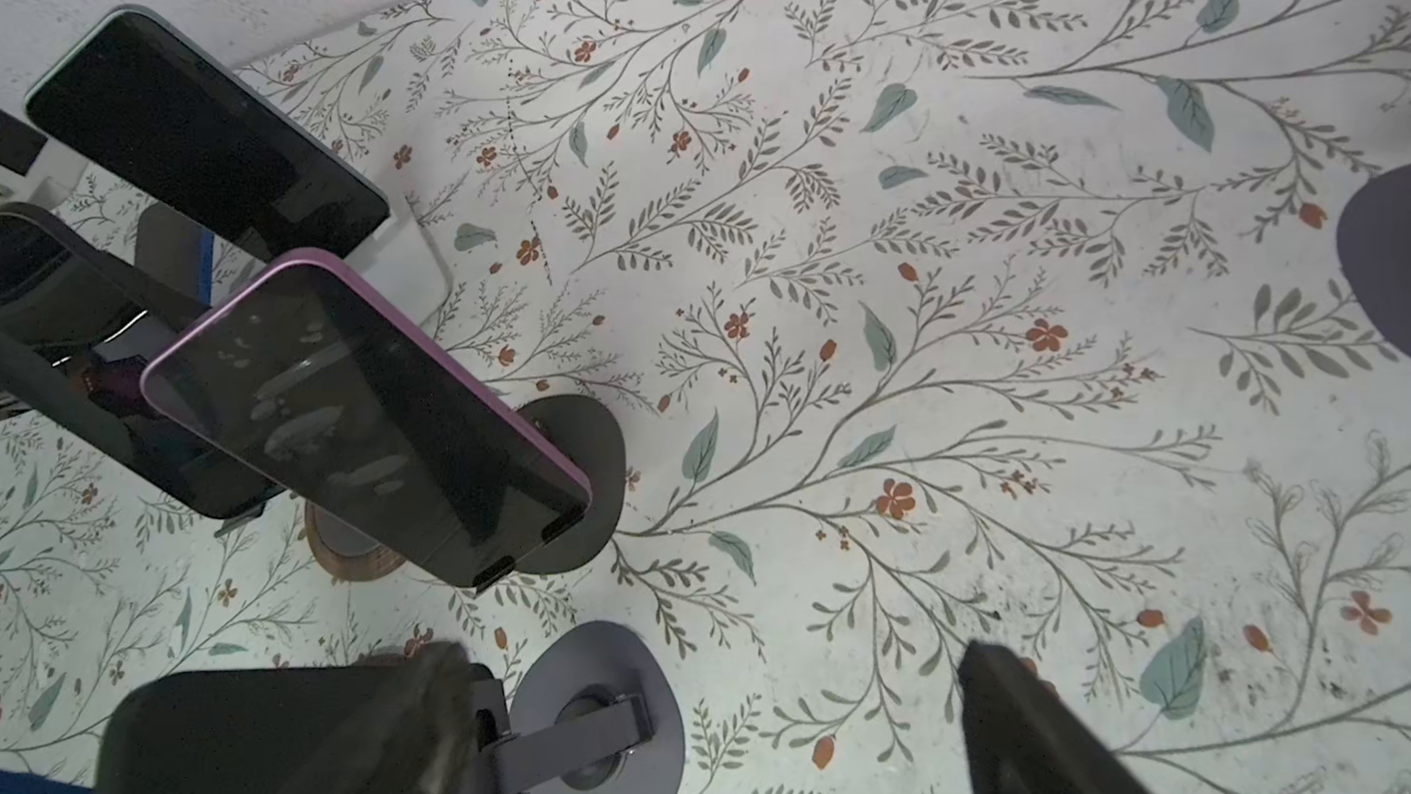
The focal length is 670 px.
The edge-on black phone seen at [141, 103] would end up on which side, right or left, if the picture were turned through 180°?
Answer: right
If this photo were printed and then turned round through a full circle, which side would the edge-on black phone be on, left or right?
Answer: left
